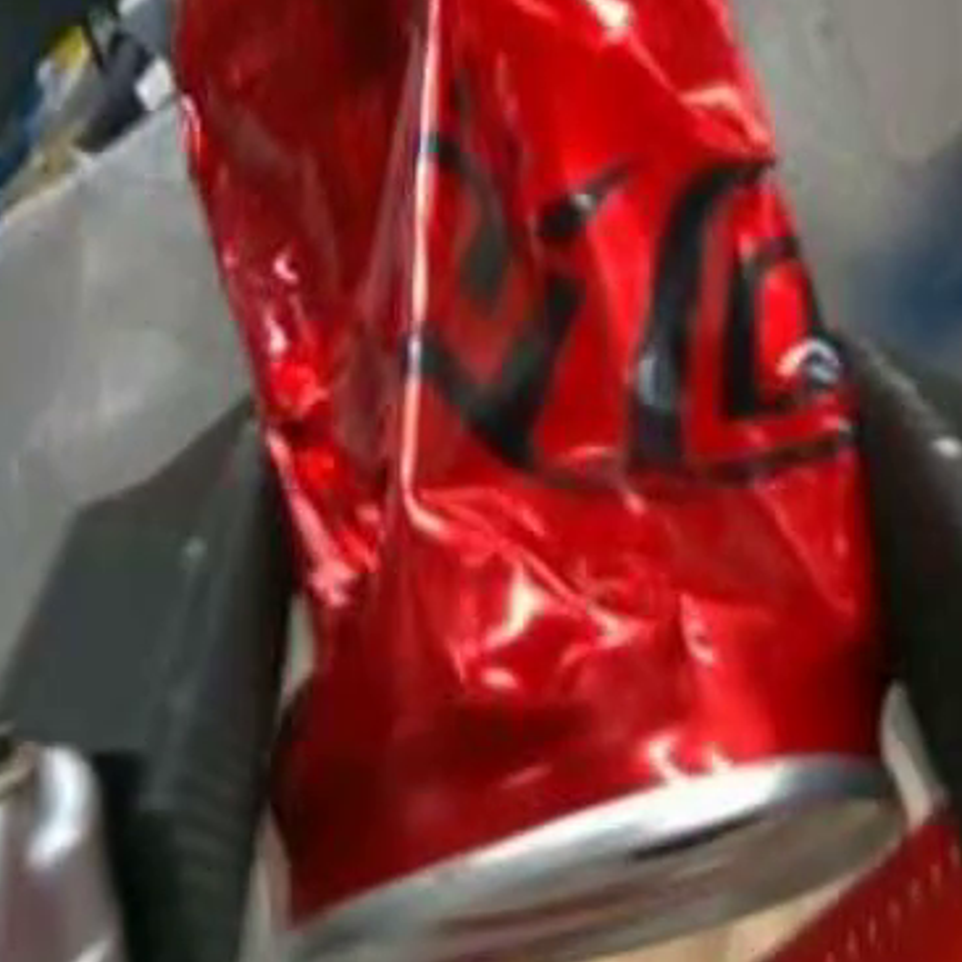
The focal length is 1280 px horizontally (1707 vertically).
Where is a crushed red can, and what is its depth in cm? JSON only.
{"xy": [542, 364], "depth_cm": 10.3}
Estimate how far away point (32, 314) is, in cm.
32.2
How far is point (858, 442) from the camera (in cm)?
10.8
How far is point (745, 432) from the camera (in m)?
0.102
